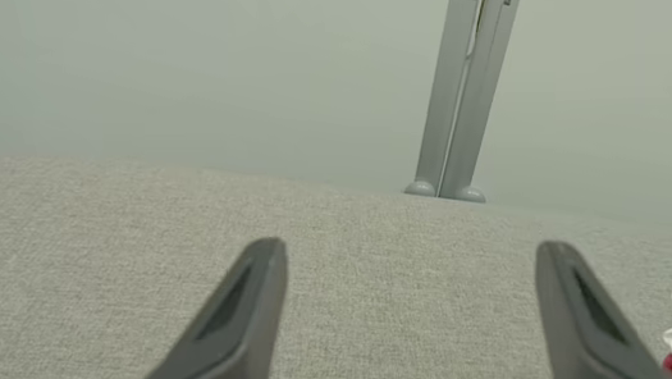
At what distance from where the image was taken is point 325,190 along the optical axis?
453 mm

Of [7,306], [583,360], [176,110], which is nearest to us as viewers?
[583,360]

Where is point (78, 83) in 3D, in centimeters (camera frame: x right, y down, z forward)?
(-29.1, -12.0, 74.6)

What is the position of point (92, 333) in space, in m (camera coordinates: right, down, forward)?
(-0.107, 0.064, 0.282)

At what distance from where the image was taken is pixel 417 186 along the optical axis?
78.1 centimetres

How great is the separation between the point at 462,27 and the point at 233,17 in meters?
0.252

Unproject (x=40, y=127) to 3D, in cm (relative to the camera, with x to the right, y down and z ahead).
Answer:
(-34.7, -7.3, 77.2)

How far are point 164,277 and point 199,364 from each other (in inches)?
10.05

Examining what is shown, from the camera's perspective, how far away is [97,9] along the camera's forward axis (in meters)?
0.709

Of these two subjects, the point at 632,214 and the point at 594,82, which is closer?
the point at 594,82

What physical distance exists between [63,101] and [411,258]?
54.8 cm

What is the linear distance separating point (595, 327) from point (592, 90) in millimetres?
700

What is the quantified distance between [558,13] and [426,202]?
1.165 ft

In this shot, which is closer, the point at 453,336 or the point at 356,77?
the point at 453,336

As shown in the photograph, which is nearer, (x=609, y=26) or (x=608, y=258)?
(x=608, y=258)

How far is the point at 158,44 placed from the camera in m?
0.721

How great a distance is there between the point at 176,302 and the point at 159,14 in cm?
48.4

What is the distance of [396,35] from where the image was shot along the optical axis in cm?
70.3

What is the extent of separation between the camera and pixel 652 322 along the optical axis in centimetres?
32.8

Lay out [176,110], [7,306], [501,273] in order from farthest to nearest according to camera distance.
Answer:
[176,110] > [501,273] > [7,306]

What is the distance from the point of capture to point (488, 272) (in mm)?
360

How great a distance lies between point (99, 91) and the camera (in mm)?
749

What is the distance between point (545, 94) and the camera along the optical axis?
723 mm
